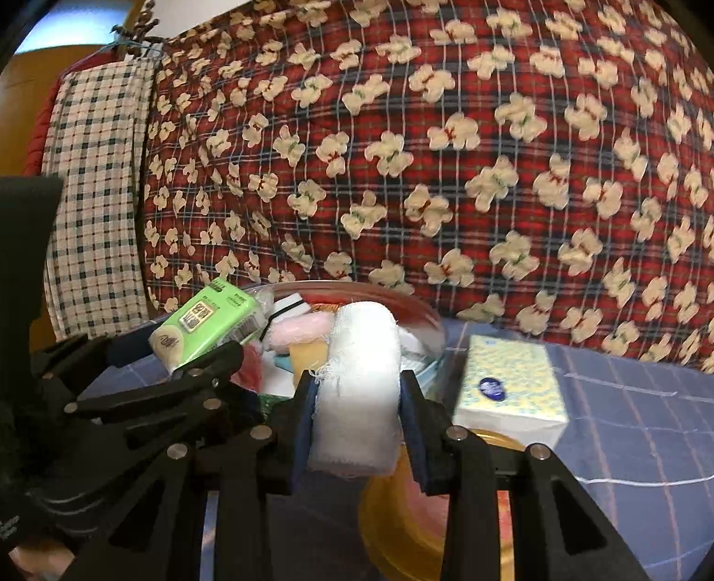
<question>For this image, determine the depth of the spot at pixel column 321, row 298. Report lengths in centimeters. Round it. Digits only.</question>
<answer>42</answer>
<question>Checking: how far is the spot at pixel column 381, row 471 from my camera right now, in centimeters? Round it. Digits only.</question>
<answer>9</answer>
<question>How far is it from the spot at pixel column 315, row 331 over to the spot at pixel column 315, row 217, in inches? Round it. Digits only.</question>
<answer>10</answer>
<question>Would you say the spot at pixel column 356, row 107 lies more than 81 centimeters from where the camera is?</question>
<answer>no</answer>
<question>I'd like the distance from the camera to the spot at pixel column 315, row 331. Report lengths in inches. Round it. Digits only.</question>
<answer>11</answer>
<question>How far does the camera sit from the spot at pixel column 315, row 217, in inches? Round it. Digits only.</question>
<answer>19</answer>
